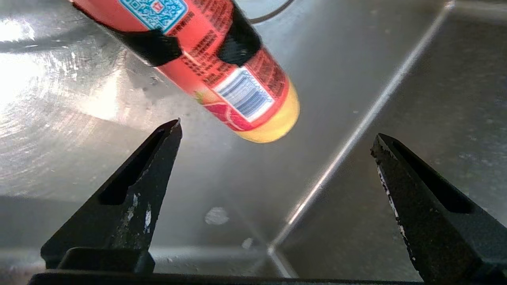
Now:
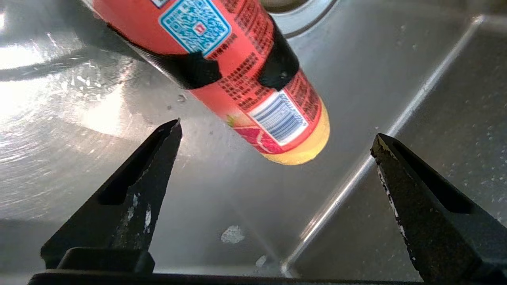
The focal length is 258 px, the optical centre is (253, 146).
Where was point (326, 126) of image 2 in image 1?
[294, 104]
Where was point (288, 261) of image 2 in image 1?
[275, 243]
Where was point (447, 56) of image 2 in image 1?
[422, 41]
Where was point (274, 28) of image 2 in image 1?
[233, 8]
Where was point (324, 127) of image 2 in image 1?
[293, 105]
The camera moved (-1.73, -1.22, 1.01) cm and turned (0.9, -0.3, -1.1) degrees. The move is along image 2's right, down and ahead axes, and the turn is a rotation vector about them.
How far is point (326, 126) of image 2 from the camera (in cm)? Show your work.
Same point in image 1: (294, 104)
Lens distortion: small
Corrected for the turn = (294, 104) rotated by (-0.9, 0.3, 1.1) degrees = (296, 109)
Shift in x = 296 - 326 = -30 px
Pixels from centre = 296 - 253 = 43 px
Depth = (focal length * move right - pixels from centre * move ahead) / shift = (258 * (-1.73) - 43 * 1.01) / (-30) = (-446.34 - 43.43) / (-30) = -489.77 / (-30) = 16.3 cm
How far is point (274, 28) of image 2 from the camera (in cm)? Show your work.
Same point in image 1: (233, 8)
Lens distortion: small
Corrected for the turn = (233, 8) rotated by (-0.9, 0.3, 1.1) degrees = (237, 13)
Shift in x = 237 - 274 = -37 px
Pixels from centre = 237 - 253 = -16 px
Depth = (focal length * move right - pixels from centre * move ahead) / shift = (258 * (-1.73) - (-16) * 1.01) / (-37) = (-446.34 - (-16.16)) / (-37) = -430.18 / (-37) = 11.6 cm
